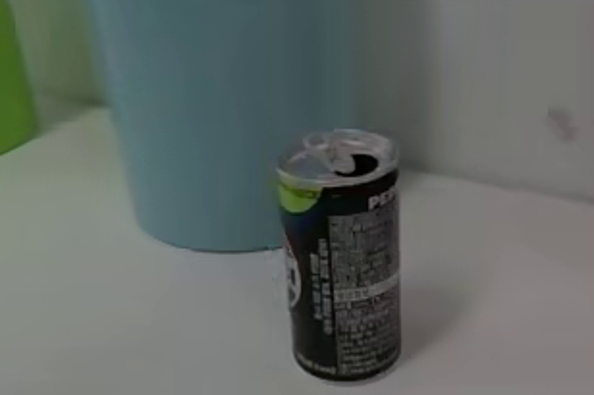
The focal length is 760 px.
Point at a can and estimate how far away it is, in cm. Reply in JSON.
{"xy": [340, 209], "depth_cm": 29.8}
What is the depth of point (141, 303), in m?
0.41
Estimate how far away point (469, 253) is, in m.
0.44
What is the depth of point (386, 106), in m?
0.53
